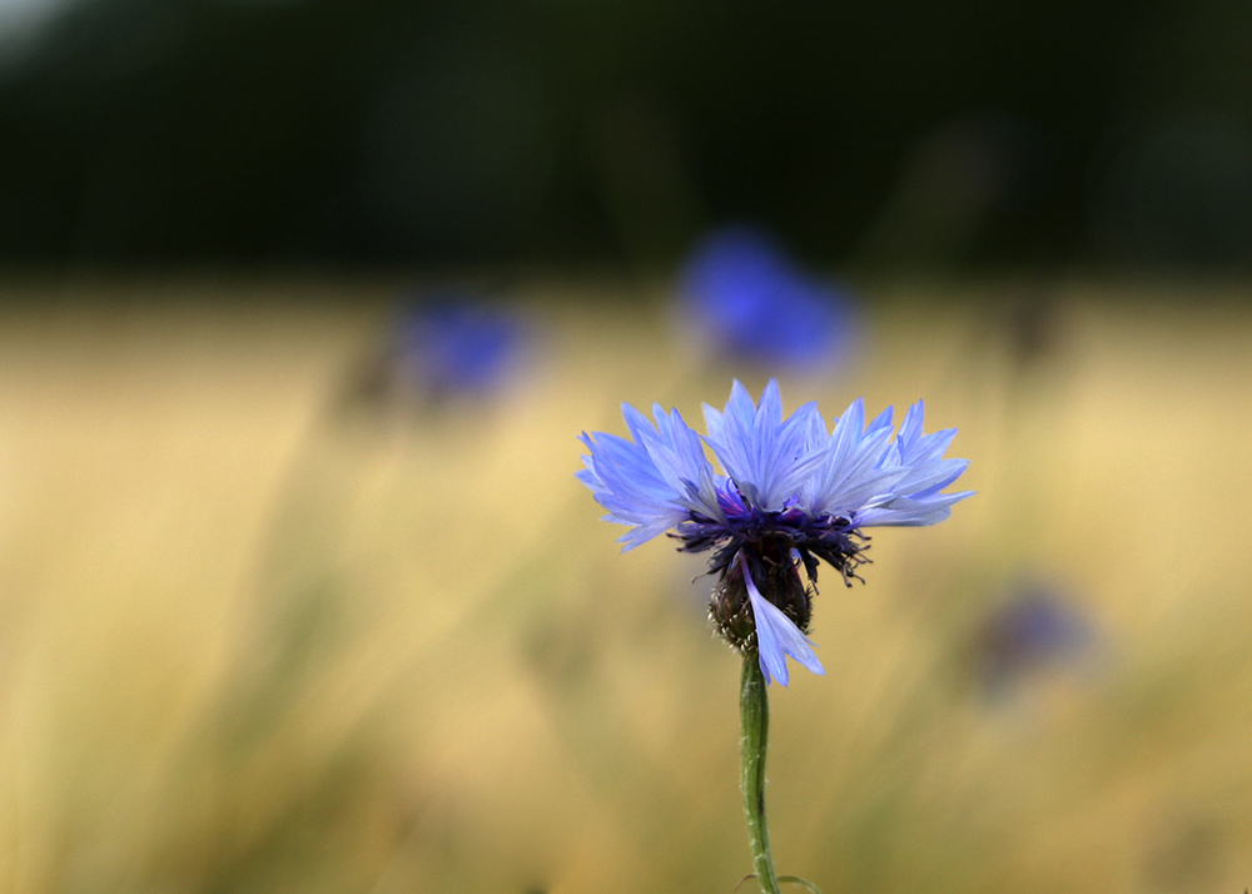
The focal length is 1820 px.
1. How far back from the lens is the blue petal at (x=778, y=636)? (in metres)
0.17
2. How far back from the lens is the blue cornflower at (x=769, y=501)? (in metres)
0.17
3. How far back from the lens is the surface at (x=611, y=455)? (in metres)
0.17
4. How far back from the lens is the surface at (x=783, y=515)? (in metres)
0.18
